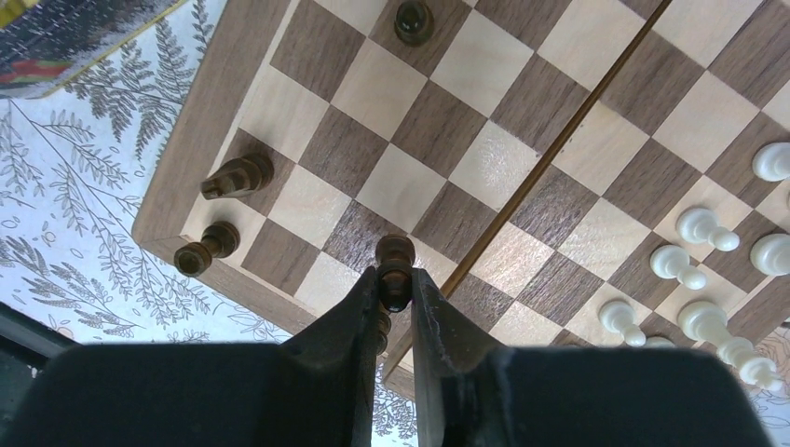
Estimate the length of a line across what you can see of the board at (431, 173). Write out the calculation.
Actual size ~ 26.4 cm
Opposite edges: (155, 173), (752, 173)
Apparent size = 752 - 155 = 597 px
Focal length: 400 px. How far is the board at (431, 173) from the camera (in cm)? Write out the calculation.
Depth = focal length * actual size / apparent size = 400 * 26.4 / 597 = 17.7 cm
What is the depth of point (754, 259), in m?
0.178
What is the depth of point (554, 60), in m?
0.158
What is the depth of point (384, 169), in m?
0.178
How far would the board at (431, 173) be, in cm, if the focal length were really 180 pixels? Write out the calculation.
Depth = focal length * actual size / apparent size = 180 * 26.4 / 597 = 8.0 cm
